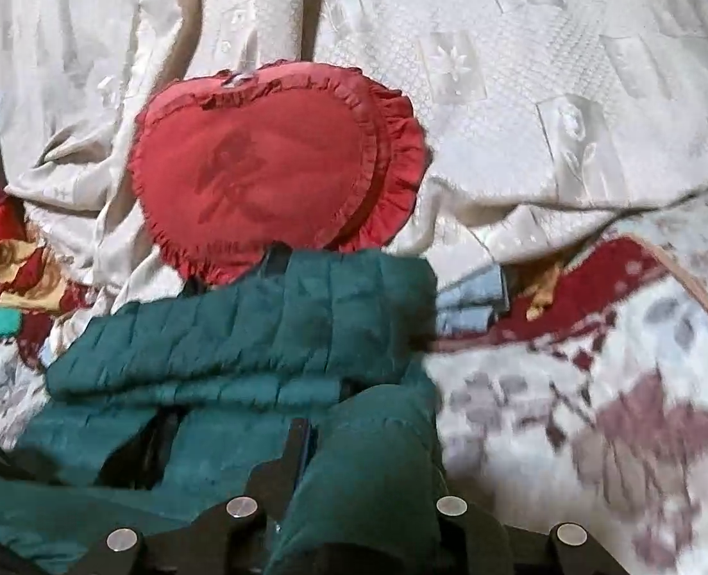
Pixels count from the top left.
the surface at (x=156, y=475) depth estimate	25.0 cm.
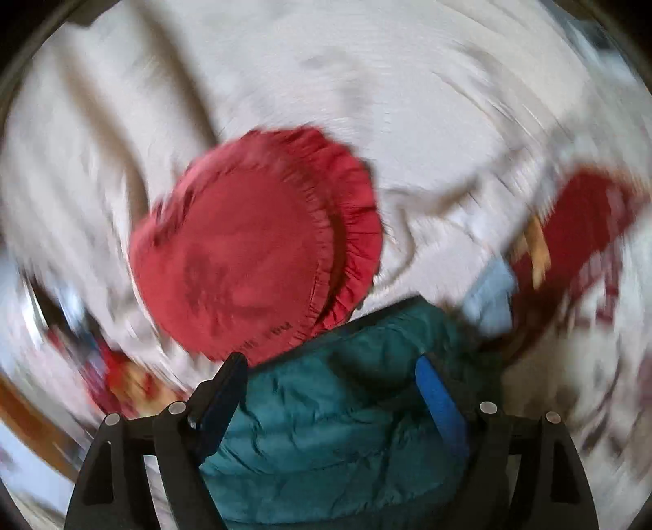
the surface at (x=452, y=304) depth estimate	23.7 cm.
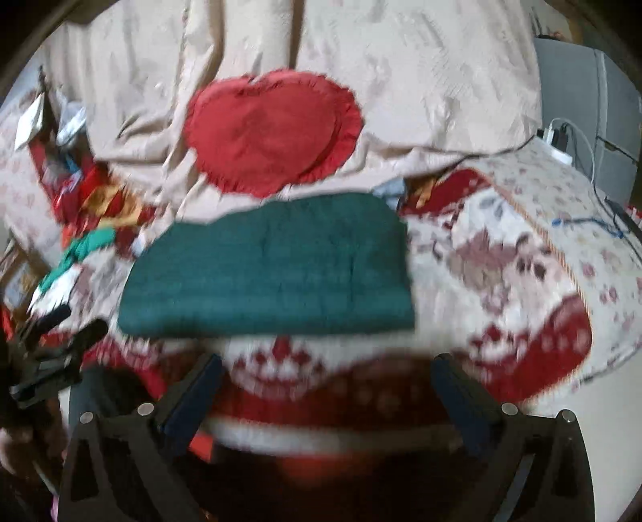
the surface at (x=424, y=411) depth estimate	23.0 cm.
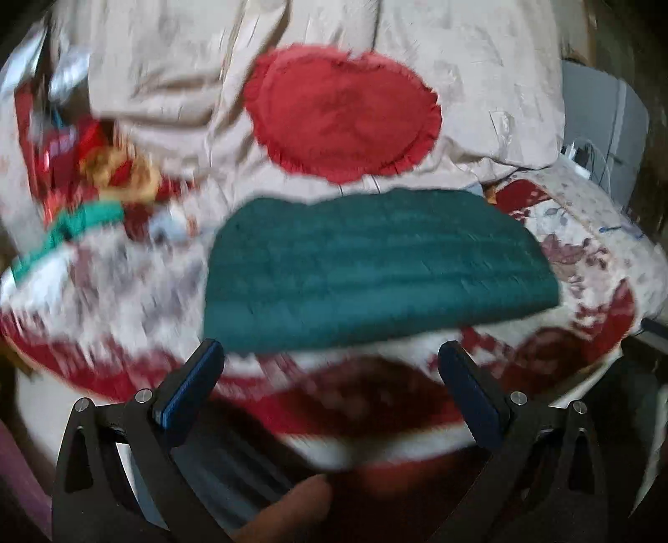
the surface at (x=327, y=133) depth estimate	48.4 cm.
